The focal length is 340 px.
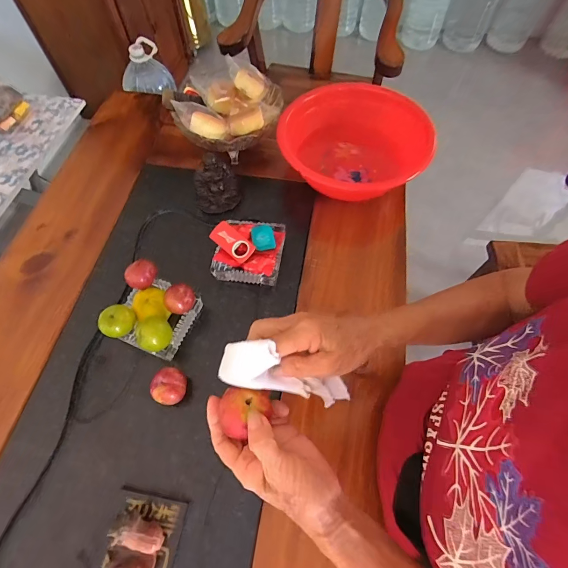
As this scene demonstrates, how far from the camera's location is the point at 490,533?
0.249 m

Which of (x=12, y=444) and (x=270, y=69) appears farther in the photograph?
(x=270, y=69)

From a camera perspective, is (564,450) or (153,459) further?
(153,459)

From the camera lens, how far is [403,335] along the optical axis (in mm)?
343

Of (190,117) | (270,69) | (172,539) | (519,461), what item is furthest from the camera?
(270,69)

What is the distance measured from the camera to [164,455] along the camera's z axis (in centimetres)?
51.7

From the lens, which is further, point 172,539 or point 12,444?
point 12,444

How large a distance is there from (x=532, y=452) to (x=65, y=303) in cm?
68.9

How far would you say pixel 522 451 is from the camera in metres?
0.239

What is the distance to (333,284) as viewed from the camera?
645mm

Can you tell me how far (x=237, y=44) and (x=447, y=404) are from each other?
122.0 centimetres

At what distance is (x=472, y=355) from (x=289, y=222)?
18.13 inches

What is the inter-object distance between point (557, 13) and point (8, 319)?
2.603 m

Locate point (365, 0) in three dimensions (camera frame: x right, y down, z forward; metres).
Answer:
(0.421, -1.463, 1.746)

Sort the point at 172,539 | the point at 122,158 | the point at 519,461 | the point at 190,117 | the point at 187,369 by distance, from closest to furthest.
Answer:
the point at 519,461, the point at 172,539, the point at 187,369, the point at 190,117, the point at 122,158

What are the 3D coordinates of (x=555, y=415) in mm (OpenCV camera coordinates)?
(172, 83, 225)

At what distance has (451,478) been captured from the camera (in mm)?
292

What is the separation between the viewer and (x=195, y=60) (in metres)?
2.061

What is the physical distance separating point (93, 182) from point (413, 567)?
0.845 m

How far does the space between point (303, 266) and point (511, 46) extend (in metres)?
2.291

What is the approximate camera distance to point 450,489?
289 millimetres

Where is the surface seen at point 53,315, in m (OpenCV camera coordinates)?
(-0.415, 0.055, 0.608)

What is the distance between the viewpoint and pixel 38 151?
1004mm
